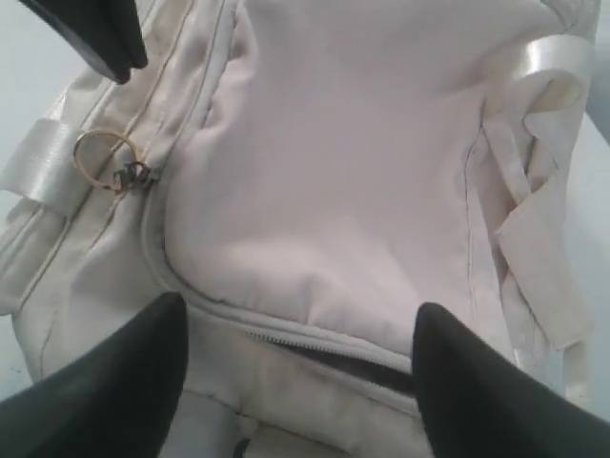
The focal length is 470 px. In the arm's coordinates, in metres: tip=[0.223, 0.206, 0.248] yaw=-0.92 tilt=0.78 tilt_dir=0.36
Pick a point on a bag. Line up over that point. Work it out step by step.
Bag: at (335, 166)
Where the gripper would land: (241, 358)
Error right in the picture: about 0.056 m
Error up in the picture: about 0.113 m
Picture right, in the arm's axes = (cos(yaw), sin(yaw)) = (cos(-0.92), sin(-0.92)) = (0.606, -0.796)
Picture up, in the arm's axes = (-sin(yaw), cos(yaw)) = (0.796, 0.606)
Move = error right * picture right + error up * picture up = 0.056 * (0.606, -0.796) + 0.113 * (0.796, 0.606) = (0.124, 0.024) m
Target = tip + move = (0.223, 0.206) + (0.124, 0.024) = (0.347, 0.230) m
Length of the move = sqrt(0.124^2 + 0.024^2) = 0.126 m
Already lined up (within 0.02 m)? 0.126 >= 0.02, so no
